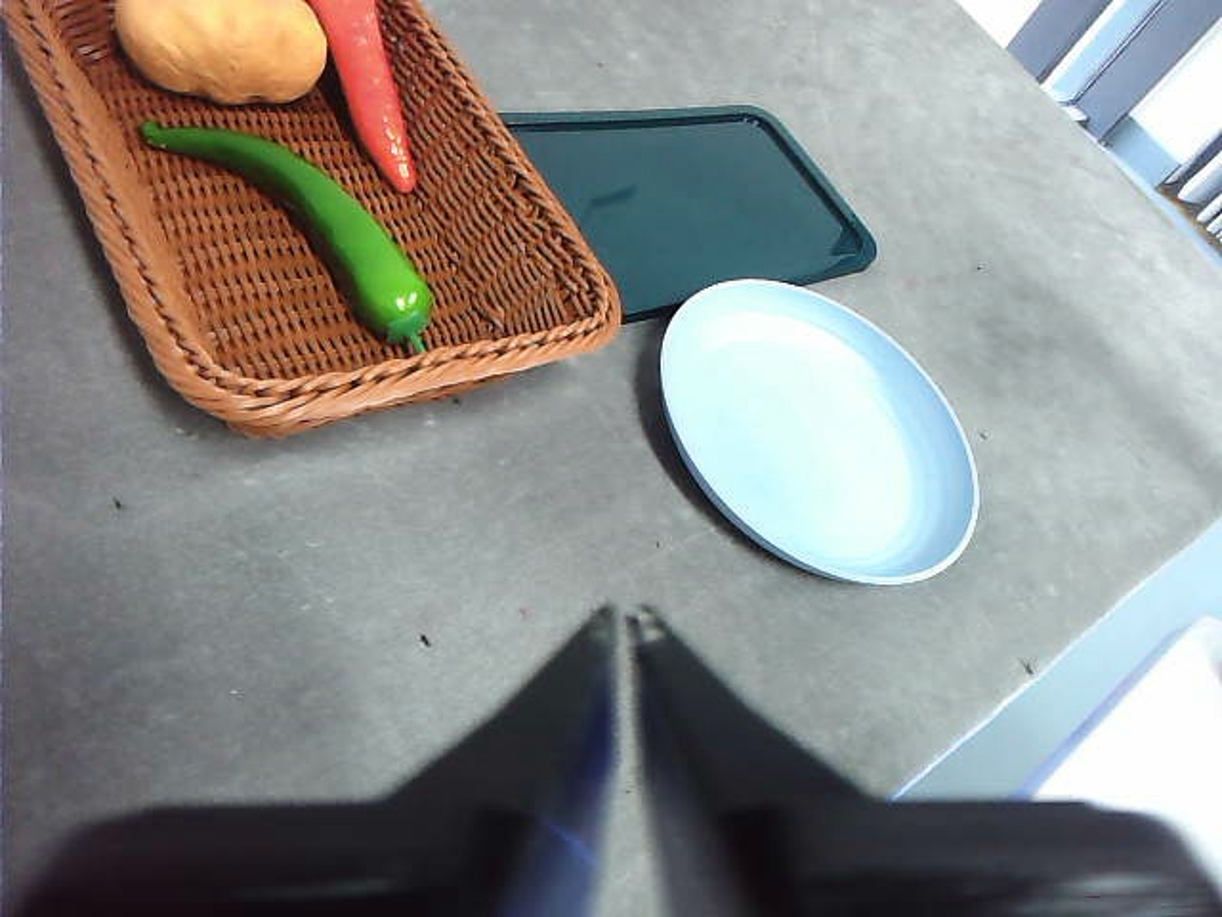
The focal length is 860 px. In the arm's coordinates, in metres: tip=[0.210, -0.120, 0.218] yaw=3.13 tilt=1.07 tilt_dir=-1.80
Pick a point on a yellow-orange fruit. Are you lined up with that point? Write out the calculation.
Yellow-orange fruit: pixel (220, 46)
Where the gripper would land if it went straight down: (401, 912)
Gap right in the image ~ -0.145 m
Gap up in the image ~ 0.334 m
Image right, in the arm's axes = (cos(yaw), sin(yaw)) = (cos(3.13), sin(3.13)) = (-1.000, 0.012)
Image up, in the arm's axes = (-sin(yaw), cos(yaw)) = (-0.012, -1.000)
Move = gap right * image right + gap up * image up = -0.145 * (-1.000, 0.012) + 0.334 * (-0.012, -1.000) = (0.141, -0.336) m
Target = tip + move = (0.210, -0.120) + (0.141, -0.336) = (0.351, -0.456) m
Length of the move = sqrt(0.141**2 + (-0.336)**2) = 0.364 m
Lined up (within 0.02 m)? 0.364 >= 0.02, so no
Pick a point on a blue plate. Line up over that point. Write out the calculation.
Blue plate: pixel (820, 430)
Where the gripper would land if it went straight down: (401, 912)
Gap right in the image ~ 0.197 m
Gap up in the image ~ 0.261 m
Image right, in the arm's axes = (cos(yaw), sin(yaw)) = (cos(3.13), sin(3.13)) = (-1.000, 0.012)
Image up, in the arm's axes = (-sin(yaw), cos(yaw)) = (-0.012, -1.000)
Move = gap right * image right + gap up * image up = 0.197 * (-1.000, 0.012) + 0.261 * (-0.012, -1.000) = (-0.200, -0.259) m
Target = tip + move = (0.210, -0.120) + (-0.200, -0.259) = (0.010, -0.379) m
Length of the move = sqrt((-0.200)**2 + (-0.259)**2) = 0.327 m
Lined up to begin with (within 0.02 m)? 0.327 >= 0.02, so no
